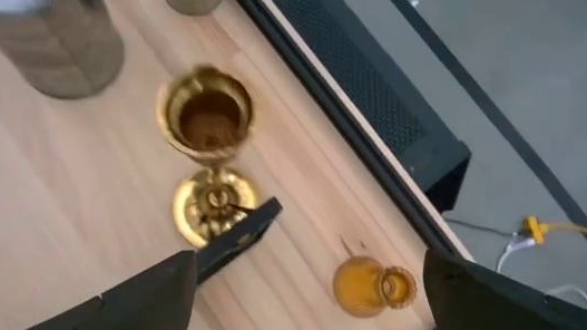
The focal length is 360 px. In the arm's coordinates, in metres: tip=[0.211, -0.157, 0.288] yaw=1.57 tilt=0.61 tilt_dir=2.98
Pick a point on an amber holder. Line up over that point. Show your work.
Amber holder: at (370, 287)
Spot straight below the gripper: (256, 284)
Offset right in the image: about 0.110 m
Offset up in the image: about -0.003 m
Image right, in the arm's axes = (cos(yaw), sin(yaw)) = (cos(1.57), sin(1.57)) = (0.001, 1.000)
Image up, in the arm's axes = (-sin(yaw), cos(yaw)) = (-1.000, 0.001)
Move = offset right * image right + offset up * image up = 0.110 * (0.001, 1.000) + (-0.003) * (-1.000, 0.001) = (0.003, 0.110) m
Goal = tip + move = (0.211, -0.157) + (0.003, 0.110) = (0.214, -0.047) m
Length of the move = sqrt(0.003^2 + 0.110^2) = 0.110 m
Lined up already (within 0.02 m)? 0.110 >= 0.02, so no
